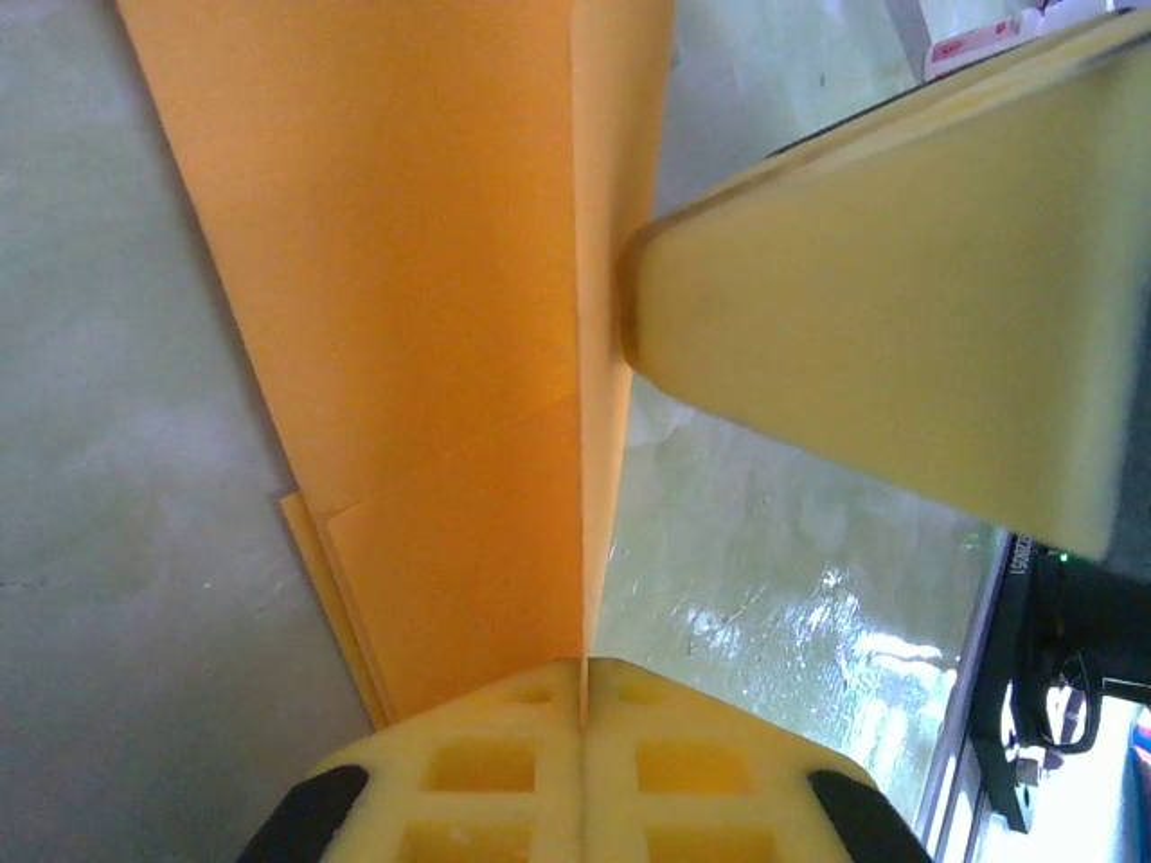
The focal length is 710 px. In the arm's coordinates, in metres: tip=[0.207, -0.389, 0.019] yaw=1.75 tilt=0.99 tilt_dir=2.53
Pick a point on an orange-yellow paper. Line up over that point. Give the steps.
Orange-yellow paper: pixel (418, 178)
Going straight down, the gripper lands at: (562, 647)
Offset right in the picture ≈ -0.028 m
Offset up in the picture ≈ 0.056 m
Picture right, in the arm's axes = (cos(yaw), sin(yaw)) = (cos(1.75), sin(1.75)) = (-0.178, 0.984)
Picture up, in the arm's axes = (-sin(yaw), cos(yaw)) = (-0.984, -0.178)
Move = offset right * picture right + offset up * picture up = -0.028 * (-0.178, 0.984) + 0.056 * (-0.984, -0.178) = (-0.050, -0.038) m
Goal = tip + move = (0.207, -0.389) + (-0.050, -0.038) = (0.157, -0.427) m
Length of the move = sqrt((-0.050)^2 + (-0.038)^2) = 0.063 m
Lined up to begin with (within 0.02 m)? 0.063 >= 0.02, so no
